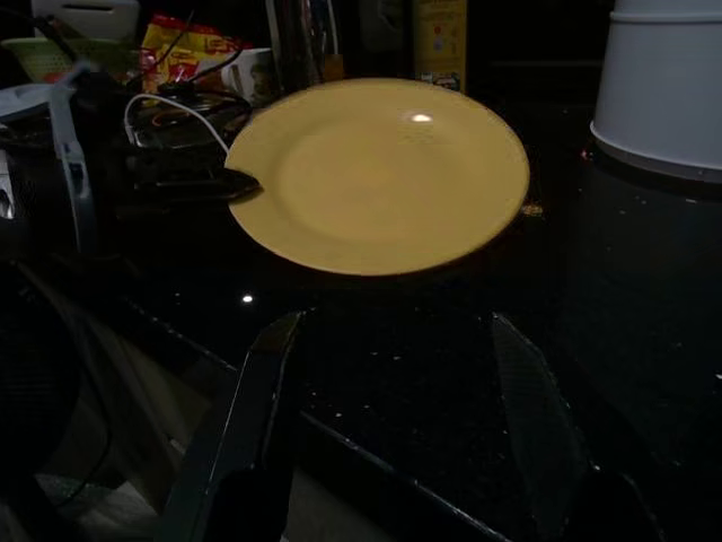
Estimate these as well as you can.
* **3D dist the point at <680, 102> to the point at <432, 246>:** 0.23 metres
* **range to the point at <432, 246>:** 0.26 metres
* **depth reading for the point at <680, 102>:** 0.33 metres
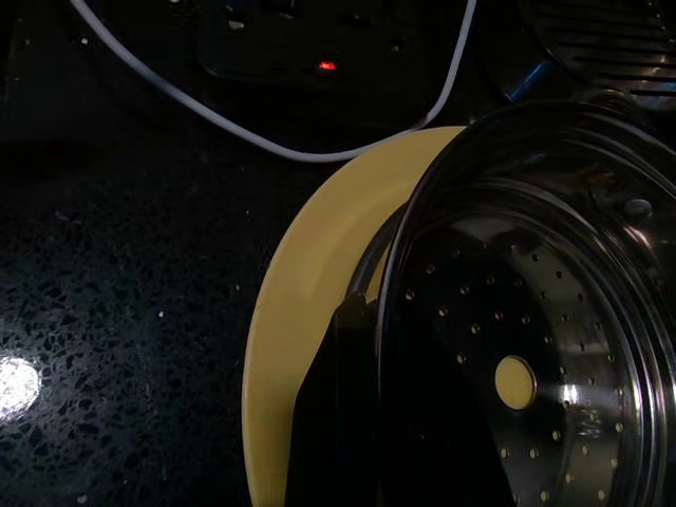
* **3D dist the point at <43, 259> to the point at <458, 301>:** 0.14 metres
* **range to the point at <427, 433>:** 0.07 metres
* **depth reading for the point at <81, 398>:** 0.13 metres
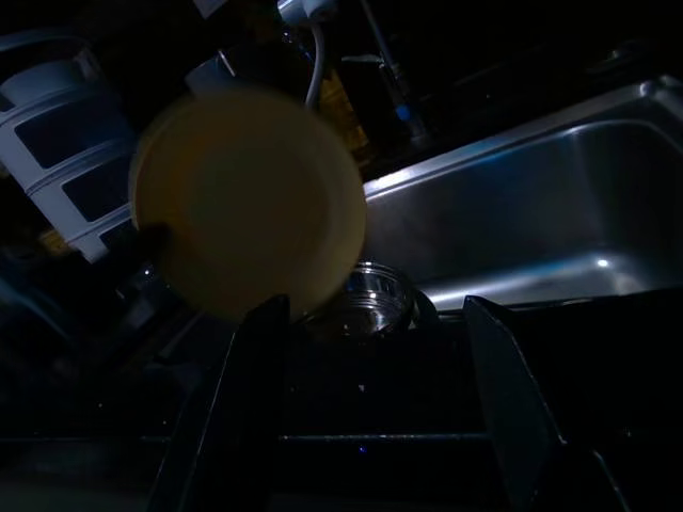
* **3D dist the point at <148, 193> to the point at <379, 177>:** 0.36 metres
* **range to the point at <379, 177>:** 0.60 metres
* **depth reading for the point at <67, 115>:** 0.70 metres
